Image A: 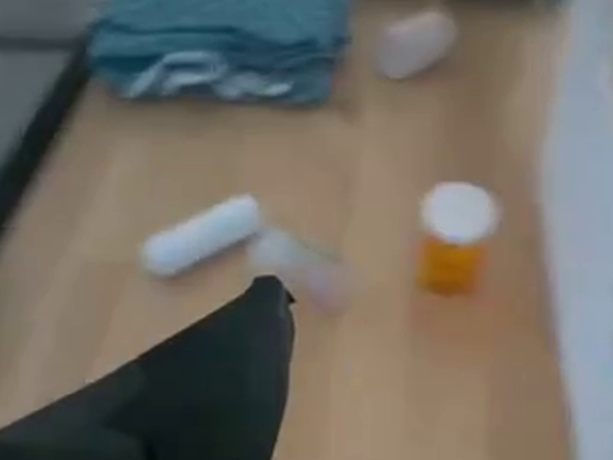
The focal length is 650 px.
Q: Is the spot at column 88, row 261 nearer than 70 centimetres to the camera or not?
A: yes
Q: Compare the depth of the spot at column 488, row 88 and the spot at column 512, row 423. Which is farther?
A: the spot at column 488, row 88
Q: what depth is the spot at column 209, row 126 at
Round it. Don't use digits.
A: fifty-three centimetres
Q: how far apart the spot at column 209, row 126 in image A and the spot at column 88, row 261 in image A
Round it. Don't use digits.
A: fourteen centimetres
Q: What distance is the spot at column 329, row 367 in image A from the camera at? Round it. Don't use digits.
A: thirty-nine centimetres
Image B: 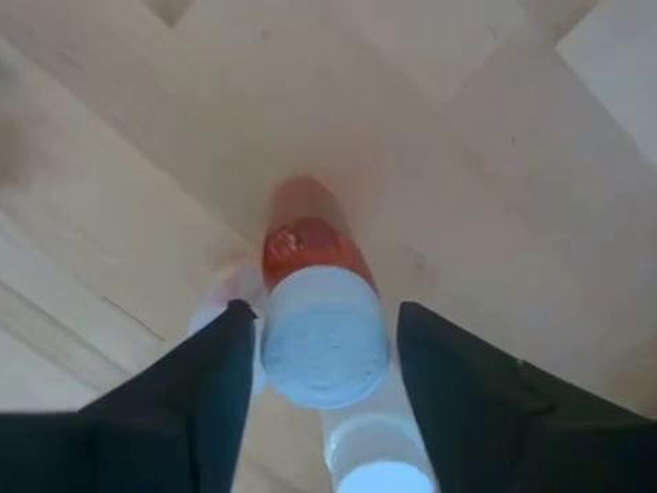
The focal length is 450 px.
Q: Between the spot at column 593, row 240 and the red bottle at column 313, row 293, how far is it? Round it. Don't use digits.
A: fifteen centimetres
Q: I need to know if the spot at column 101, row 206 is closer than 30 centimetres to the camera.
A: yes
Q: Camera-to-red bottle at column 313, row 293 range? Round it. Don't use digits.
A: eleven centimetres
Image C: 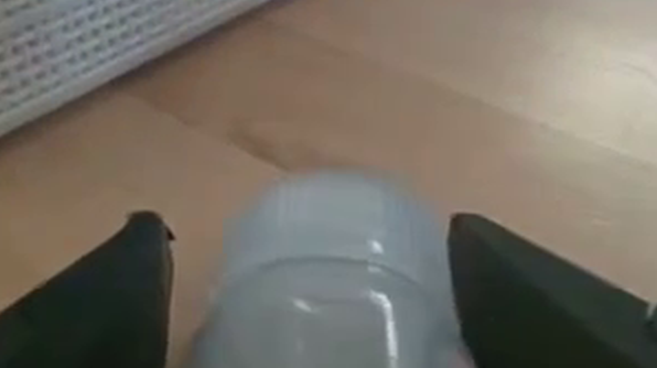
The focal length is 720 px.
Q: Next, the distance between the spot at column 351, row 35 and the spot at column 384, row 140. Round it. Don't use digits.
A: four centimetres
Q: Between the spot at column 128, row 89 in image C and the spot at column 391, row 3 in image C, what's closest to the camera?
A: the spot at column 128, row 89 in image C
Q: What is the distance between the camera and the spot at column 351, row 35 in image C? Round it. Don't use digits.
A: seventeen centimetres
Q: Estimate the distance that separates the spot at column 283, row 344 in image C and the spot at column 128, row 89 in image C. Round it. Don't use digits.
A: seven centimetres
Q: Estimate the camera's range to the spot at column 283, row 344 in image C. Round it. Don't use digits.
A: ten centimetres
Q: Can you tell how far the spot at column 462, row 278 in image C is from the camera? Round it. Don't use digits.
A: eleven centimetres
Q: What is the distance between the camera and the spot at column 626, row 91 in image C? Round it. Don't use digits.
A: sixteen centimetres
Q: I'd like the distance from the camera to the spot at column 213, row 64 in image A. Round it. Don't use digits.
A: fifty-two centimetres
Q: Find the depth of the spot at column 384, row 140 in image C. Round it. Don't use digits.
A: fourteen centimetres
